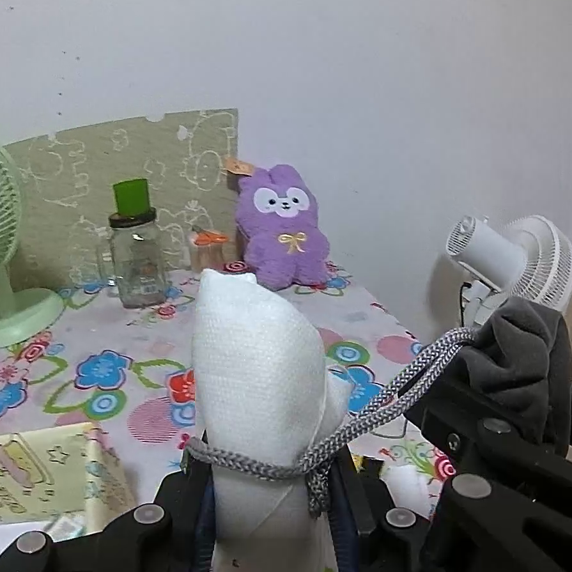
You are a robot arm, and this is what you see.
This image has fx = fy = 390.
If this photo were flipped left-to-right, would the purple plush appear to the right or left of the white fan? right
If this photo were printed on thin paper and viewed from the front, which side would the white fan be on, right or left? right
